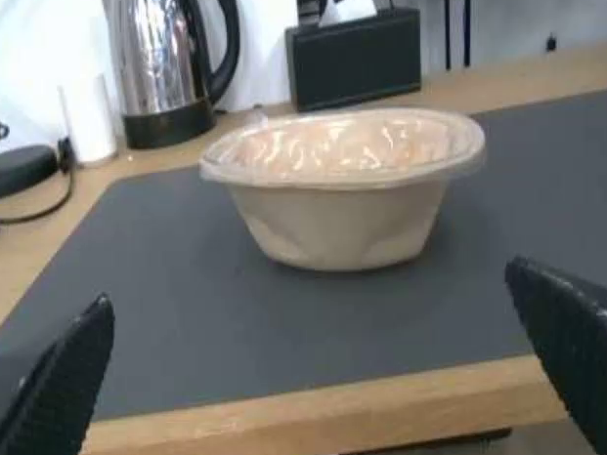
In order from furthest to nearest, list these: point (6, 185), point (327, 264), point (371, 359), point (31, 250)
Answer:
1. point (6, 185)
2. point (31, 250)
3. point (327, 264)
4. point (371, 359)

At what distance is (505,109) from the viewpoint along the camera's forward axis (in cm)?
62.6

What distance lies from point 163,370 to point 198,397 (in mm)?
35

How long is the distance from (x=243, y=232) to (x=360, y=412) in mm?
220

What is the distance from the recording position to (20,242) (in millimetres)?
480

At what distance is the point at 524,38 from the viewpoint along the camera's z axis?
8.815 ft

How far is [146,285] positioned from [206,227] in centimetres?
9.3

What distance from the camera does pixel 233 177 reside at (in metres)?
0.312

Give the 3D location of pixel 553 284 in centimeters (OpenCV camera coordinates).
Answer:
(5.5, 0.9, 10.8)

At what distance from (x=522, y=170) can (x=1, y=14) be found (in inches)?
33.45

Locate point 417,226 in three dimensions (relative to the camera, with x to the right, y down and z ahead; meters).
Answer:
(0.072, -0.001, 0.307)

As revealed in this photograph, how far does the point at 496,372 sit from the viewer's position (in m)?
0.231

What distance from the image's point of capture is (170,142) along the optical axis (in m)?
0.729

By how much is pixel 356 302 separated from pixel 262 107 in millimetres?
605

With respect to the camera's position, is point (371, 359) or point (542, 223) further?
point (542, 223)

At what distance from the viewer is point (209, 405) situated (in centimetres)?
23.4

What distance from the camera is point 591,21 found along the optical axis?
2668 mm

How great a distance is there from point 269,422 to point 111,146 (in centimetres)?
58.8

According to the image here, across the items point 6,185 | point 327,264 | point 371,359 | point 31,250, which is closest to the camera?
point 371,359

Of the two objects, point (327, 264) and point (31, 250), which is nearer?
point (327, 264)

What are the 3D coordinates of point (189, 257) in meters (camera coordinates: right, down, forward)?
(-0.095, 0.018, 0.387)

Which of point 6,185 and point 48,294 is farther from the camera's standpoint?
point 6,185

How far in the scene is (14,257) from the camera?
1.463ft
